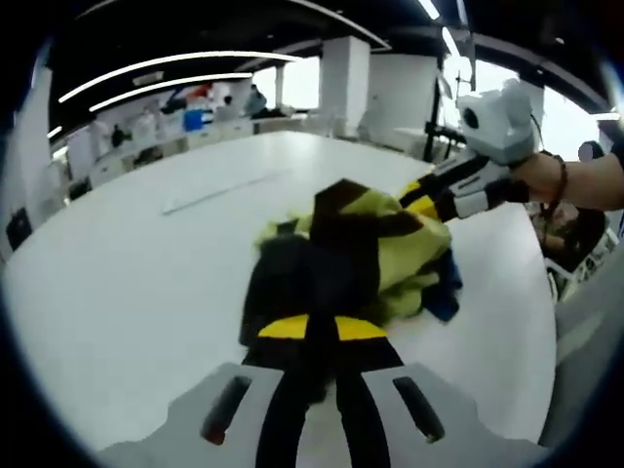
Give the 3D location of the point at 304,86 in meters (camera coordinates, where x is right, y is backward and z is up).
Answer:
(-0.402, -4.488, 3.745)

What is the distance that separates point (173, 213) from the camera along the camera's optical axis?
0.288 m

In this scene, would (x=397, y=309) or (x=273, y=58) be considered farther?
(x=273, y=58)

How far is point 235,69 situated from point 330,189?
7.052 meters

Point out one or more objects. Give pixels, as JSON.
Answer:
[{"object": "white table", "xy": [127, 264]}]

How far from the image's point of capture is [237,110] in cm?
280.2

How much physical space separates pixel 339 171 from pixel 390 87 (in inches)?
192.45

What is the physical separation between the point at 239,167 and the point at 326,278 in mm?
454

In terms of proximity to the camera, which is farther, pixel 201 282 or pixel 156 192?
pixel 156 192

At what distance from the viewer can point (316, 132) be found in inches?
95.46

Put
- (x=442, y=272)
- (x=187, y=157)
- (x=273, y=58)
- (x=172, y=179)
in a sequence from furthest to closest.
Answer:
(x=273, y=58)
(x=187, y=157)
(x=172, y=179)
(x=442, y=272)

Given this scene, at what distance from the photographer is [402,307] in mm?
150

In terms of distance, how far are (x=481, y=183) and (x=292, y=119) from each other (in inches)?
110.63

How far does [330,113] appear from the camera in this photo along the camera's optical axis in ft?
7.757

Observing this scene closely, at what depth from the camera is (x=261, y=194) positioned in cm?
34.7

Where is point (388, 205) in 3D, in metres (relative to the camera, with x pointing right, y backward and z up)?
(0.046, -0.134, 0.016)

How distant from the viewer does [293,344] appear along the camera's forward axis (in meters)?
0.079

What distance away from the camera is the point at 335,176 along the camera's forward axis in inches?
17.09
